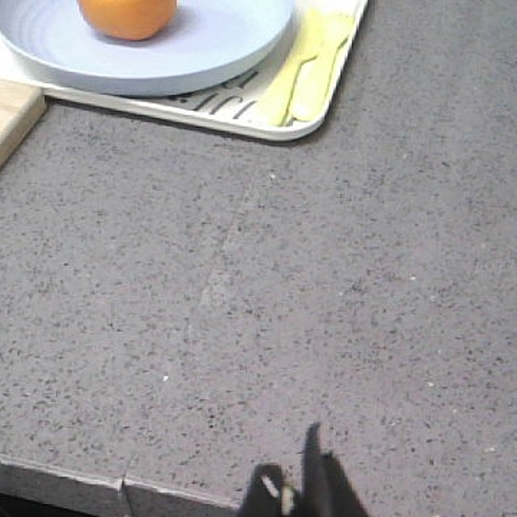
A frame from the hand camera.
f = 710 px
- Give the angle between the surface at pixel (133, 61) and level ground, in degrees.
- approximately 0 degrees
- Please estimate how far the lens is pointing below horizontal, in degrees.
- approximately 46 degrees
